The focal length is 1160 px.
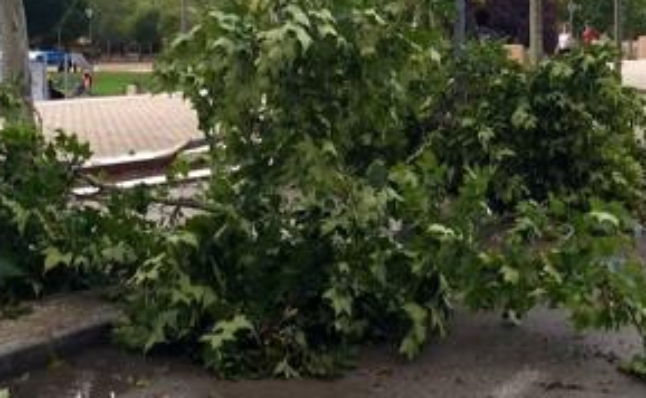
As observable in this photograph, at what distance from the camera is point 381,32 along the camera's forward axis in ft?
18.7

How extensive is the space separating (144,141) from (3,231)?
1005 cm

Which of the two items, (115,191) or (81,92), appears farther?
(81,92)

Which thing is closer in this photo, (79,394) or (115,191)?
(79,394)

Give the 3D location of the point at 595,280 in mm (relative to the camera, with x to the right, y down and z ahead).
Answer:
(1316, 391, 5677)

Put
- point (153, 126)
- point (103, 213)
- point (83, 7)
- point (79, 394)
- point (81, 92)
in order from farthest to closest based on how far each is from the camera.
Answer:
point (83, 7)
point (81, 92)
point (153, 126)
point (103, 213)
point (79, 394)

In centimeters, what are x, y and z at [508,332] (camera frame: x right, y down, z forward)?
(99, 71, 627)

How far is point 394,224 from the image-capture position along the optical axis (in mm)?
6060

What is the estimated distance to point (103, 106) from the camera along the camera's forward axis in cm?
2583

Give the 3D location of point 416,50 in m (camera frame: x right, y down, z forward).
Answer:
(0.48, -0.76, 5.90)

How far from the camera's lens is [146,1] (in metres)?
73.6

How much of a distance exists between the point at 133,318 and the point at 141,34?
227 feet

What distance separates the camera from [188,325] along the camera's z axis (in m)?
5.74

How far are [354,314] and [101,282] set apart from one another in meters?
1.70

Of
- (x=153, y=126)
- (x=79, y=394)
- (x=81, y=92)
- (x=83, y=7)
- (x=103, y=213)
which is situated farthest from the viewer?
(x=83, y=7)

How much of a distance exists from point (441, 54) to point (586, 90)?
3.59 meters

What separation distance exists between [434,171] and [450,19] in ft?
5.56

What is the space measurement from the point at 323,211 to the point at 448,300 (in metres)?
0.79

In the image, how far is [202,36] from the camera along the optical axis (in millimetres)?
5643

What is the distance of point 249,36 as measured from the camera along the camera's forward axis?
18.1 ft

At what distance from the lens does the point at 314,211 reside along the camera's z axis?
5954 mm

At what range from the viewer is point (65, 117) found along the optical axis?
871 inches
